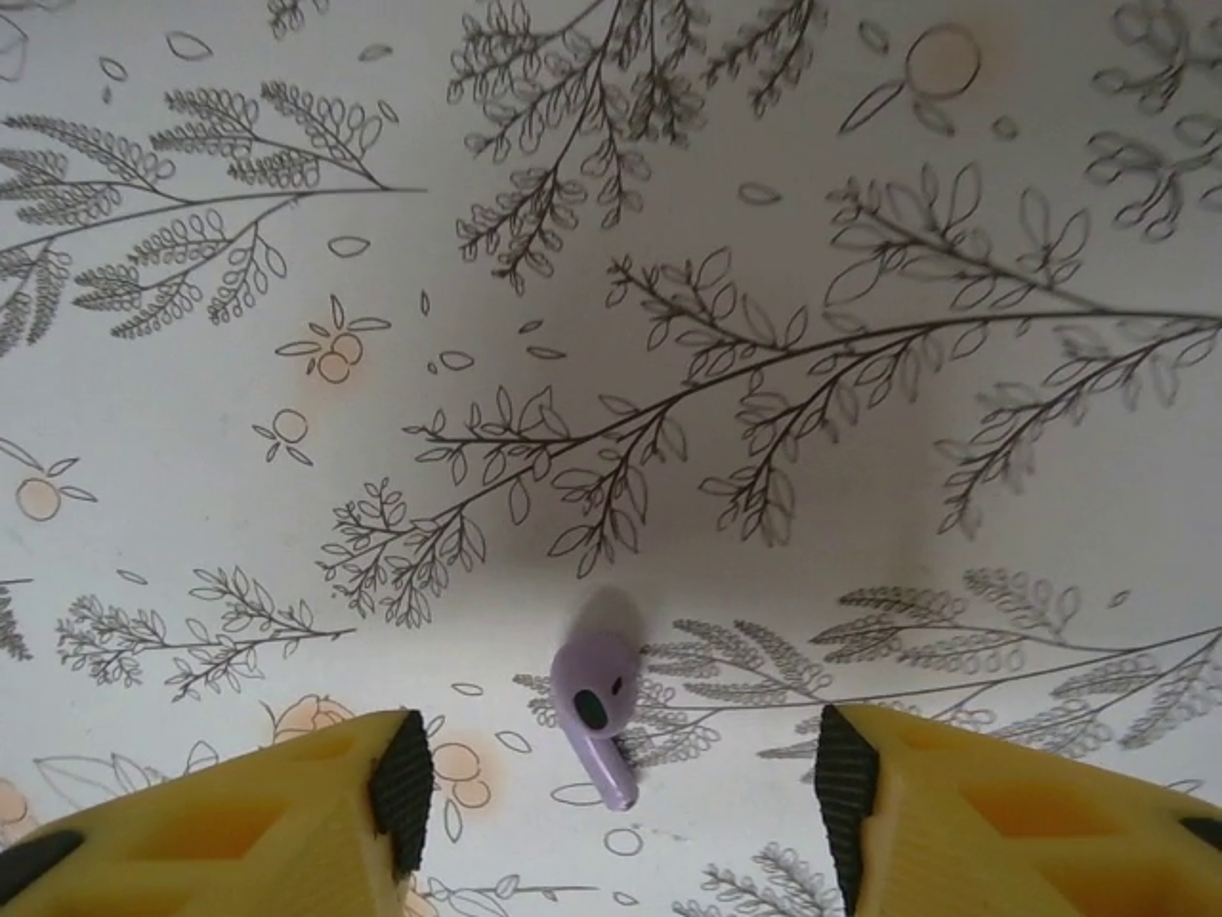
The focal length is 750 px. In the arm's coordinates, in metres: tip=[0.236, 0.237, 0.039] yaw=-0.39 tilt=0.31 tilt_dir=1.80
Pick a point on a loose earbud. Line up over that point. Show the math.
Loose earbud: at (596, 713)
Spot straight below the gripper: (649, 663)
Gap right in the image ≈ -0.006 m
Gap up in the image ≈ -0.004 m
Image right, in the arm's axes = (cos(yaw), sin(yaw)) = (cos(-0.39), sin(-0.39)) = (0.925, -0.380)
Image up, in the arm's axes = (-sin(yaw), cos(yaw)) = (0.380, 0.925)
Move = gap right * image right + gap up * image up = -0.006 * (0.925, -0.380) + (-0.004) * (0.380, 0.925) = (-0.007, -0.001) m
Target = tip + move = (0.236, 0.237) + (-0.007, -0.001) = (0.229, 0.236) m
Distance to move = sqrt((-0.007)^2 + (-0.001)^2) = 0.007 m
Lined up before moving (within 0.02 m)? 0.007 < 0.02, so yes
